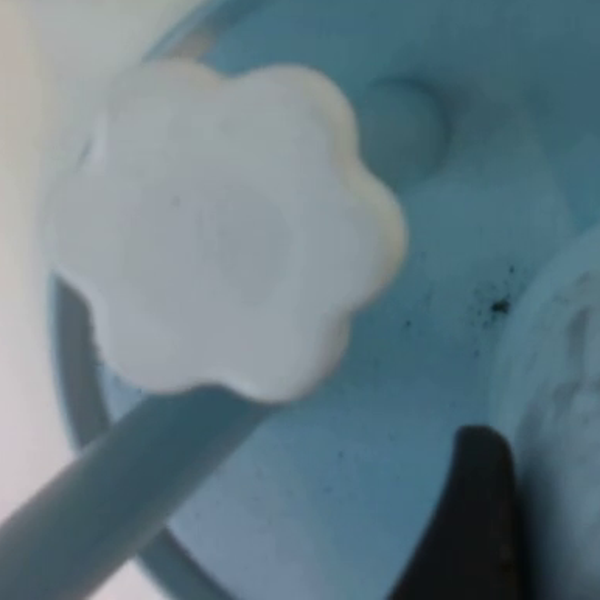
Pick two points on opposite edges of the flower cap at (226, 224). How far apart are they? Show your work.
Real span ≈ 3.4 cm
Endpoints: (123, 380), (325, 77)
Span in the image = √((325 - 123)² + (380 - 77)²) = 364 px
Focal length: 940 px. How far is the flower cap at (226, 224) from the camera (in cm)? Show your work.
Depth = focal length × real span / span in the image = 940 × 3.4 / 364 = 8.8 cm
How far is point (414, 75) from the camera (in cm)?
21.4
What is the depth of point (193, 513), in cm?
23.9
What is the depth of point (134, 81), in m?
0.09
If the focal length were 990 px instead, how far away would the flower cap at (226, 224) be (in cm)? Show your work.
Depth = focal length × real span / span in the image = 990 × 3.4 / 364 = 9.2 cm
